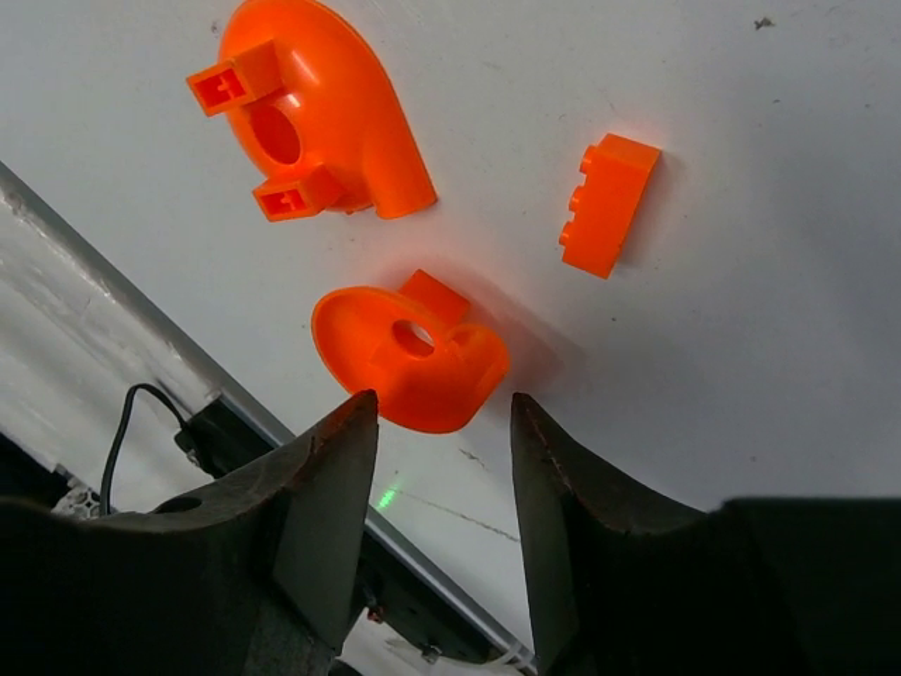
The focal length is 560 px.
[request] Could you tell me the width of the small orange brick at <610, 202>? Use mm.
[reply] approx. 12 mm
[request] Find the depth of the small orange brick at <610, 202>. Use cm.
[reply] approx. 9.5 cm
